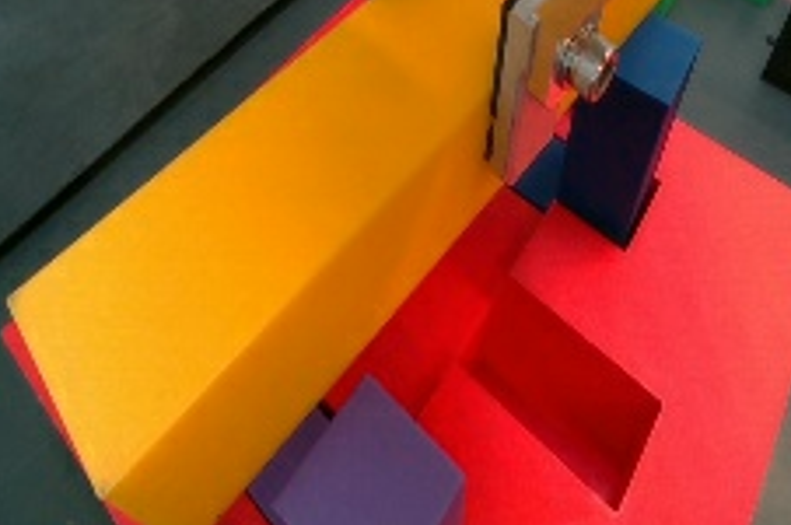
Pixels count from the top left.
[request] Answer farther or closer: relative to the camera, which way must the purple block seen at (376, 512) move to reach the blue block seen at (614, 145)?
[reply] farther
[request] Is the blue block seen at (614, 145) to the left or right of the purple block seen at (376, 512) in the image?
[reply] right
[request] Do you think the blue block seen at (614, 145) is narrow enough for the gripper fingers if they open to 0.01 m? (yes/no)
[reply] no
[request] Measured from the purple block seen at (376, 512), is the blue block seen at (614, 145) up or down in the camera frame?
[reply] up
